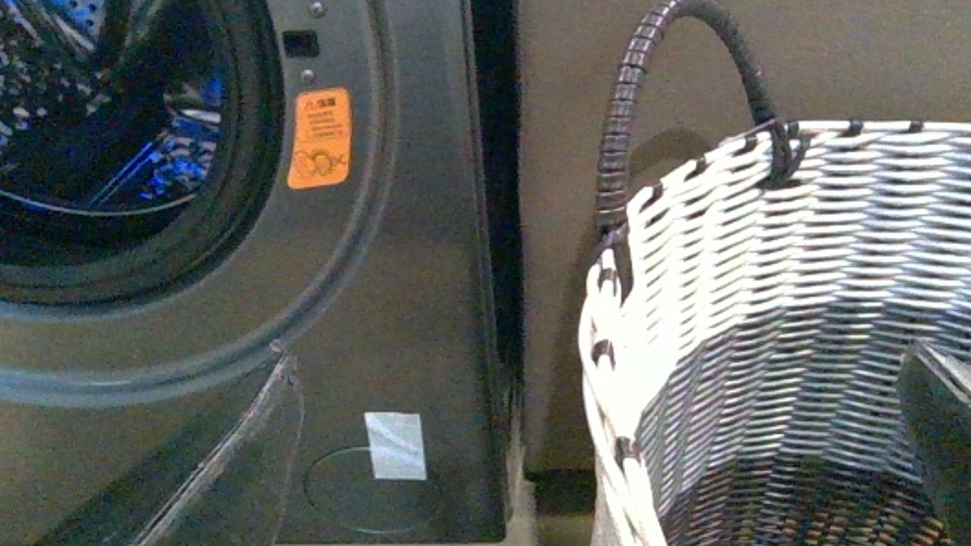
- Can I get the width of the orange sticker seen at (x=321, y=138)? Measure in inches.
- 1.3 inches
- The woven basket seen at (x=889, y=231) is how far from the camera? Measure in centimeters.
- 40.6 centimeters
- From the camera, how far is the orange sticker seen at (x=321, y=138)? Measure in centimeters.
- 41.7 centimeters
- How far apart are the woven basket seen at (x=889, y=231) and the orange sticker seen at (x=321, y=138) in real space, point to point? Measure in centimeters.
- 32.5 centimeters
